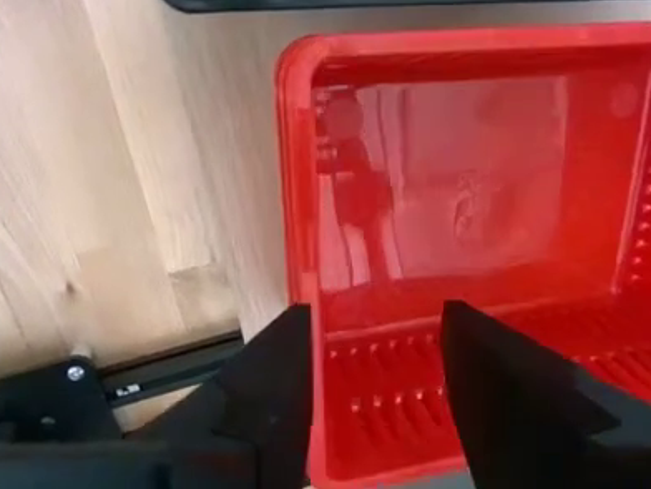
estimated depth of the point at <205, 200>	330 mm
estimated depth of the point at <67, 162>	302 mm
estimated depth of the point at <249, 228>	343 mm
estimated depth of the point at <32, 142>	294 mm
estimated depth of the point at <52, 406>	326 mm
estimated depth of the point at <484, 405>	83 mm
